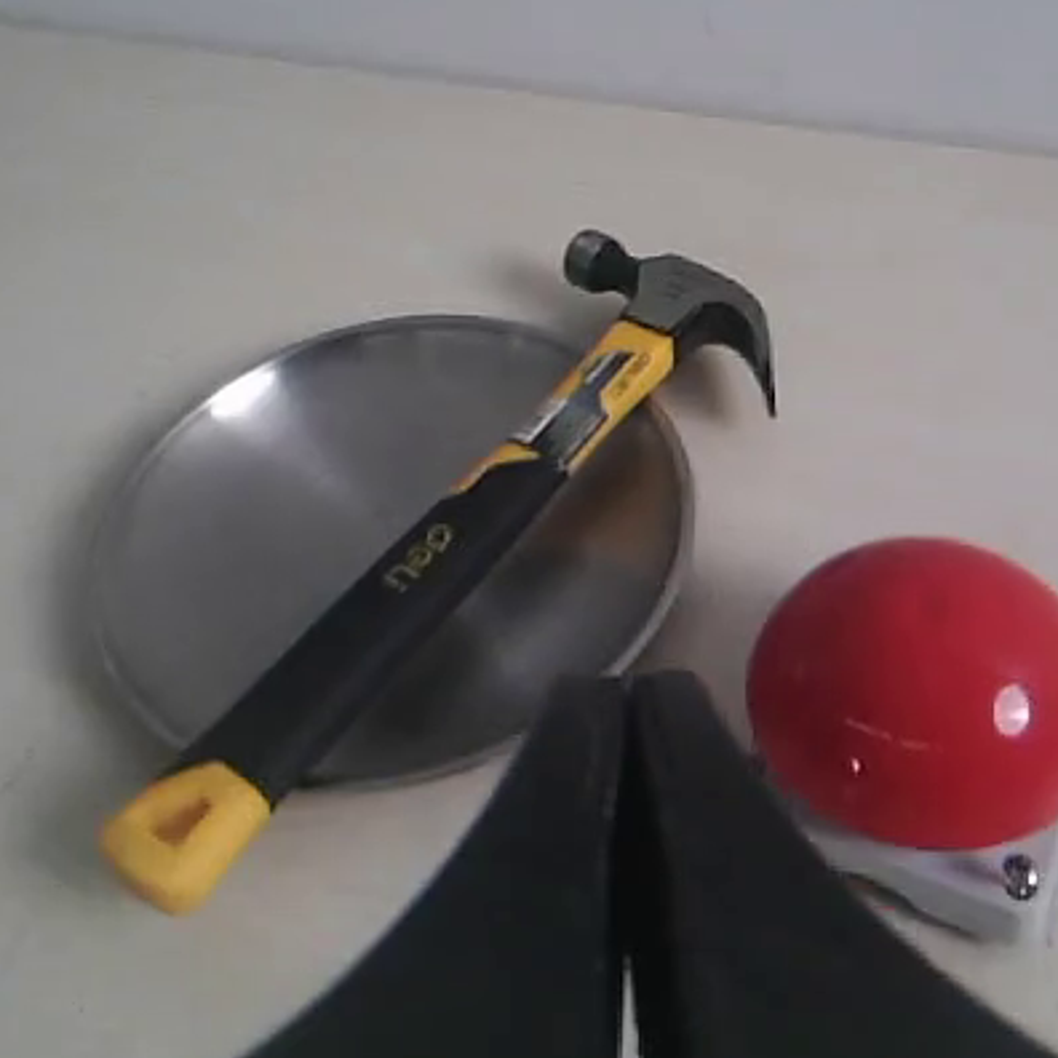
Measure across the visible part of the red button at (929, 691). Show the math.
True size ~ 7.6 cm
Endpoints: (929, 541), (929, 848)
Size in the image = 848 - 541 = 307 px
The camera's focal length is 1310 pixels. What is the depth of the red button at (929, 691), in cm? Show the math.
Depth = focal length * true size / size in the image = 1310 * 7.6 / 307 = 32.4 cm
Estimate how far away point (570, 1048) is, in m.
0.064
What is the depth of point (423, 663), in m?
0.421
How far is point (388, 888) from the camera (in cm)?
37.0
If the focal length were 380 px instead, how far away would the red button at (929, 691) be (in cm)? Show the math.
Depth = focal length * true size / size in the image = 380 * 7.6 / 307 = 9.4 cm
